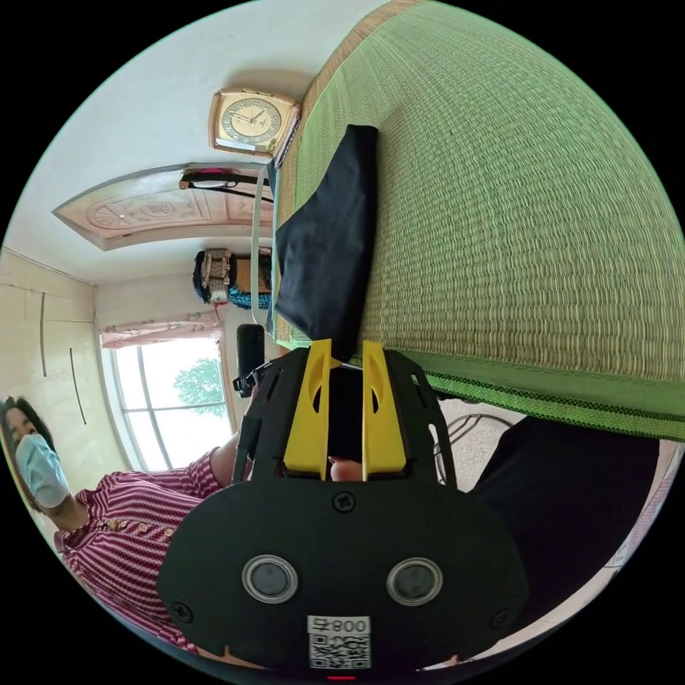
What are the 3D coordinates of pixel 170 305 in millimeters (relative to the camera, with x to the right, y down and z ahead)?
(-3338, -811, 2910)

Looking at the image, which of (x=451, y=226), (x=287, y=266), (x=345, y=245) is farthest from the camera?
(x=287, y=266)

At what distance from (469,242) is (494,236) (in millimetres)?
30

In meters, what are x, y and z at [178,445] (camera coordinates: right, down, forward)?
(-3.953, 2.287, 3.454)

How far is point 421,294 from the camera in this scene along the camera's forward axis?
0.240m

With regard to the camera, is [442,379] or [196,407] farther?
[196,407]

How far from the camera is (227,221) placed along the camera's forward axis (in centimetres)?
202.0

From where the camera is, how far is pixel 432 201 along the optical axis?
0.679 ft

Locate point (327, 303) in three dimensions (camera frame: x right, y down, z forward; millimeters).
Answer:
(-37, -85, 382)

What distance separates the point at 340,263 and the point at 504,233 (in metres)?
0.276

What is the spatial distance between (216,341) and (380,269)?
408.0 centimetres

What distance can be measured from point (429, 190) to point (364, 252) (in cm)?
14.3

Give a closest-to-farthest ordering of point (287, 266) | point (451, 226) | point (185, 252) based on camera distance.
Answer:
point (451, 226) < point (287, 266) < point (185, 252)

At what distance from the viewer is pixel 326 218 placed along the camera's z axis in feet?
1.319

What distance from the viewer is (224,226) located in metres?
2.112

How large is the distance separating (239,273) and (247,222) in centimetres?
83.1

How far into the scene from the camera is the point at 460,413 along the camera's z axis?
975 mm

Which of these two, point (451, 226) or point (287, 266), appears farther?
point (287, 266)

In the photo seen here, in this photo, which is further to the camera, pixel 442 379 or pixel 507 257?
pixel 442 379

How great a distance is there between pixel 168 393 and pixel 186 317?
175.1cm

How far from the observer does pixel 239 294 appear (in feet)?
9.167

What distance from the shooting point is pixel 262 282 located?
9.449 feet

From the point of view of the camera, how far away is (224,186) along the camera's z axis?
3.899 ft
